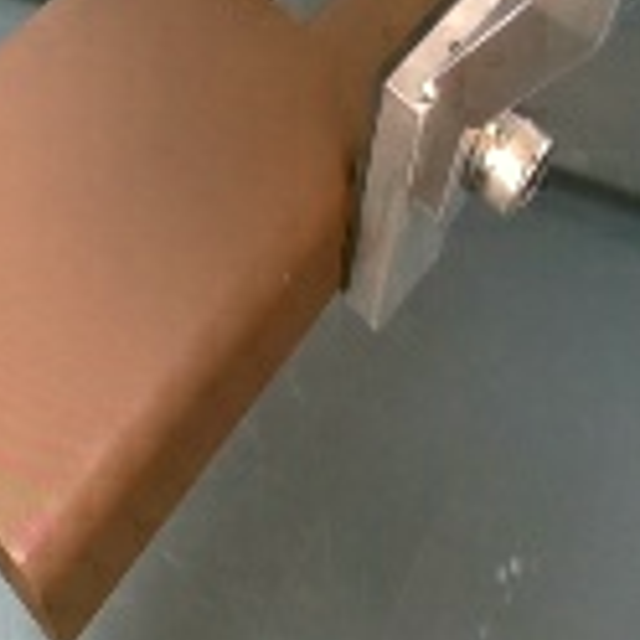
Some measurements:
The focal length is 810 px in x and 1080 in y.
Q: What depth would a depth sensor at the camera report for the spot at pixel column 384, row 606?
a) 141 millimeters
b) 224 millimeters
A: b) 224 millimeters
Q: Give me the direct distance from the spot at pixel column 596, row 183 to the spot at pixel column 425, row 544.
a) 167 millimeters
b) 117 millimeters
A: b) 117 millimeters
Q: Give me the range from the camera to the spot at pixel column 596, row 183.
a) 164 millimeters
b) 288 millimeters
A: b) 288 millimeters
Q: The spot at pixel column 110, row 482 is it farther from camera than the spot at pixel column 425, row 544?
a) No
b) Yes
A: a) No
